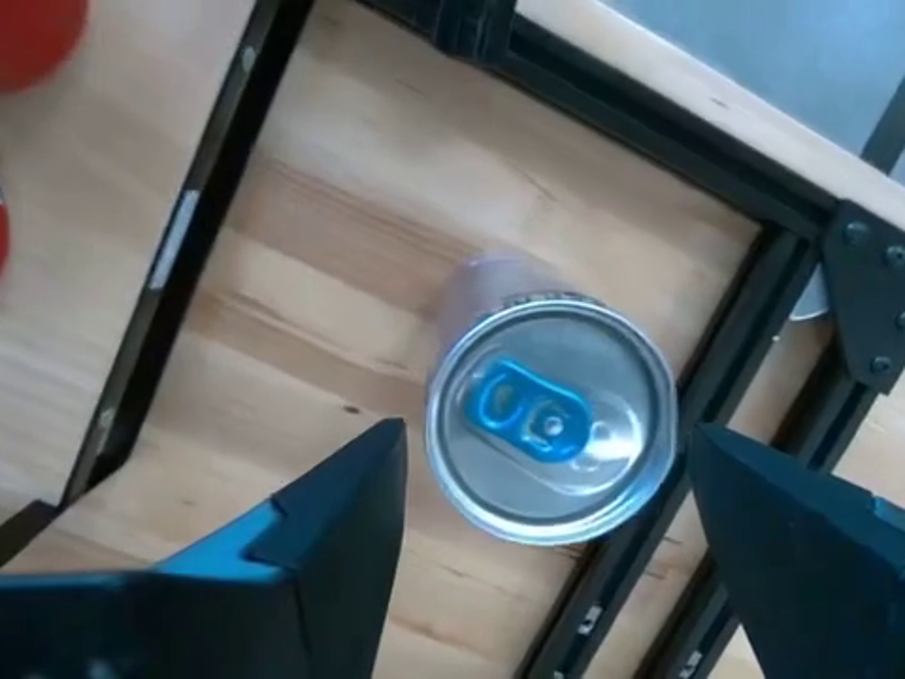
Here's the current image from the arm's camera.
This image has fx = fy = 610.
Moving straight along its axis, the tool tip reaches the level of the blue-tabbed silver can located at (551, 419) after 15 mm.
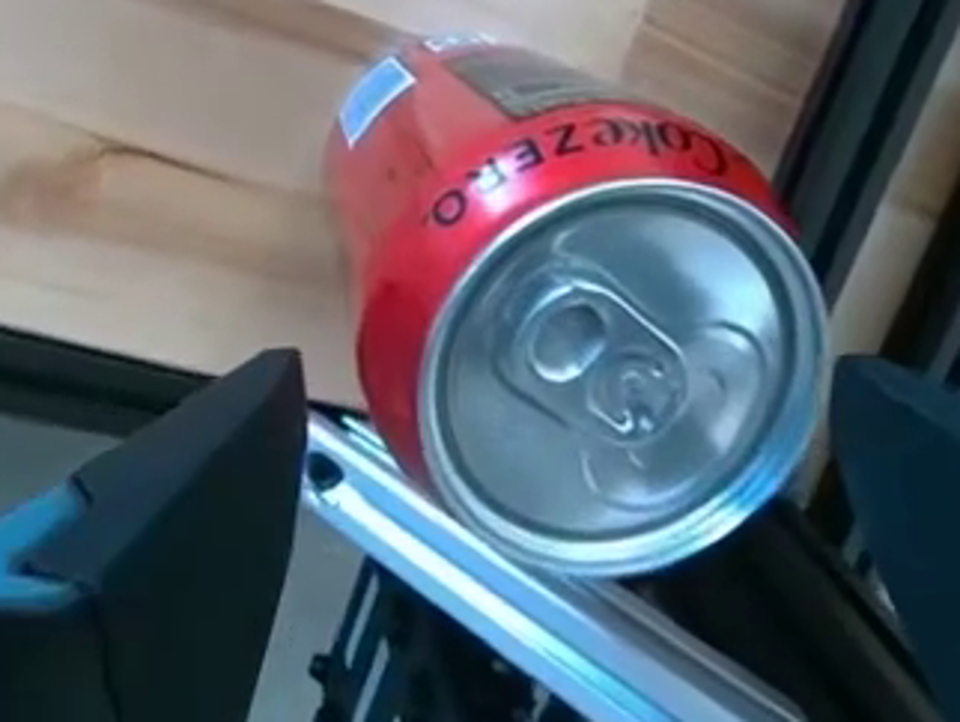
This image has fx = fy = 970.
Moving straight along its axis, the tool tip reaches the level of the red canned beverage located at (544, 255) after 12 mm.
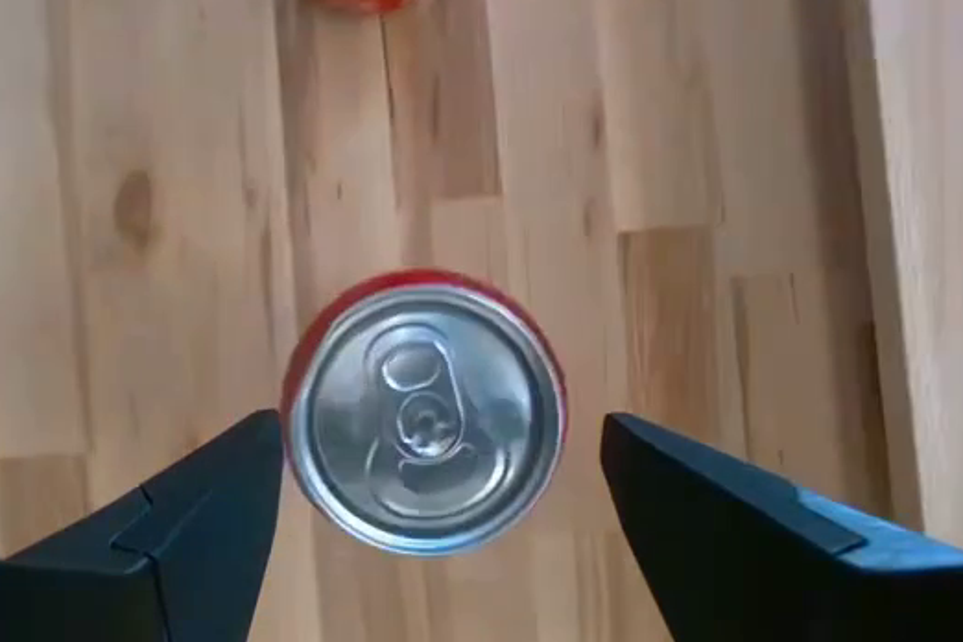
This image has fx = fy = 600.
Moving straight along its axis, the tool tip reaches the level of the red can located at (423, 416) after 9 mm.
